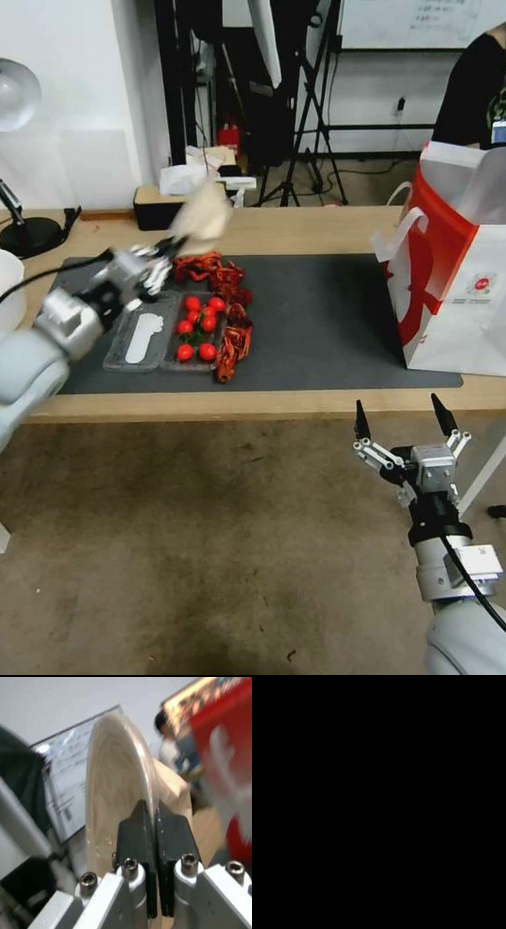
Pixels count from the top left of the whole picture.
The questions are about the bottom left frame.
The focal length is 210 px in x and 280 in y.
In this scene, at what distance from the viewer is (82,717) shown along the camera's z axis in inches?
111.43

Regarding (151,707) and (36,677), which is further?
(151,707)

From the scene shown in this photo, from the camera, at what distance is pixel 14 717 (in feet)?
7.876

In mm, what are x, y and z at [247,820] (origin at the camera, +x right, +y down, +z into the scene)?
(254, 28, 434)

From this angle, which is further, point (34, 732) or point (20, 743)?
point (34, 732)

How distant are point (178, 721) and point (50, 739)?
1.571 meters

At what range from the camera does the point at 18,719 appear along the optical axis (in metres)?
2.423

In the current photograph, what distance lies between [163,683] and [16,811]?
11.244 feet

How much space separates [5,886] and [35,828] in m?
1.693

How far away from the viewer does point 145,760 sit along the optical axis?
0.136 metres

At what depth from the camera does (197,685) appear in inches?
57.63

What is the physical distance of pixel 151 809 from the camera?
0.414ft

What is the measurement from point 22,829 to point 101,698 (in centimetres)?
235.9

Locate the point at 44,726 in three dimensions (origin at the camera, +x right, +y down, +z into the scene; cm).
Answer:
(-97.8, -68.6, 255.7)

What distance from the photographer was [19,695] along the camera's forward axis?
2.458m

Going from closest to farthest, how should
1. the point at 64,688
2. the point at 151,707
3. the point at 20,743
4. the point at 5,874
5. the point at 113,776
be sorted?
the point at 113,776
the point at 20,743
the point at 5,874
the point at 64,688
the point at 151,707

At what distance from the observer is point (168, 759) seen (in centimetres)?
211.5
